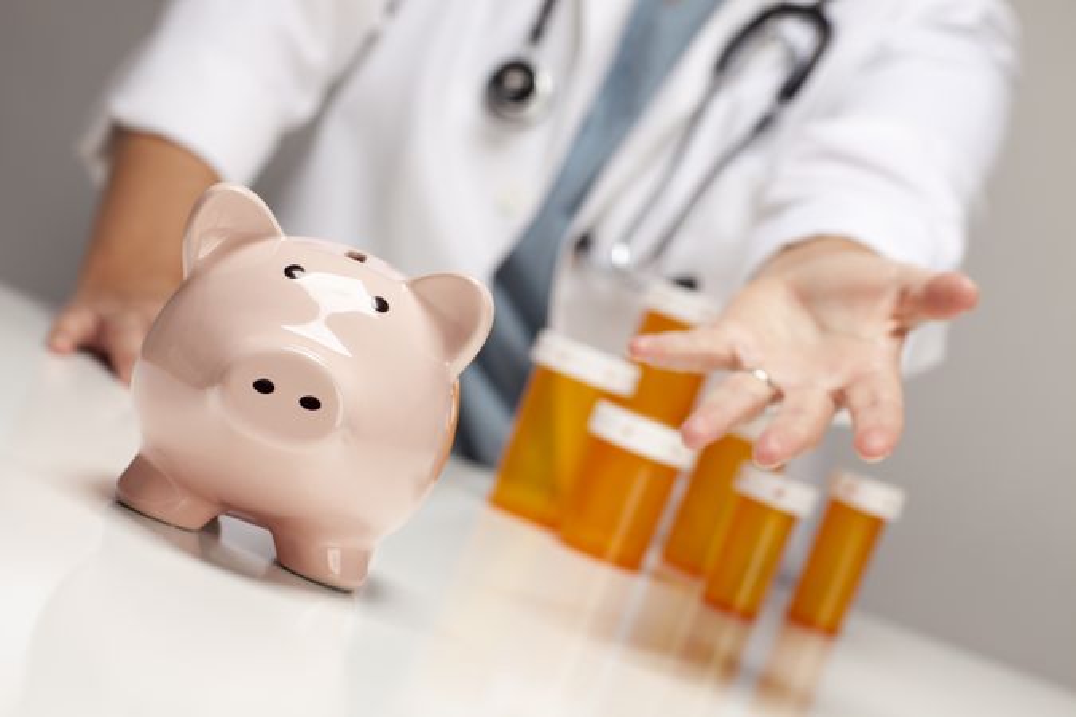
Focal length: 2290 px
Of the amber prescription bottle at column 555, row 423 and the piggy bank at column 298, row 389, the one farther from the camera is the amber prescription bottle.
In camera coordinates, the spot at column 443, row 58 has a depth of 128.3 cm.
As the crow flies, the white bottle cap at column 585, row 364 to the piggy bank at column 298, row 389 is 36.1 cm.
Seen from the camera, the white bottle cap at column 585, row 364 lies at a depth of 106.5 cm.
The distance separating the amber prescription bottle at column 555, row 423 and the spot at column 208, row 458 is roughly 37.5 cm.
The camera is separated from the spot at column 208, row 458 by 73.0 cm.
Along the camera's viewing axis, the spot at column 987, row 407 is 158.6 cm out.
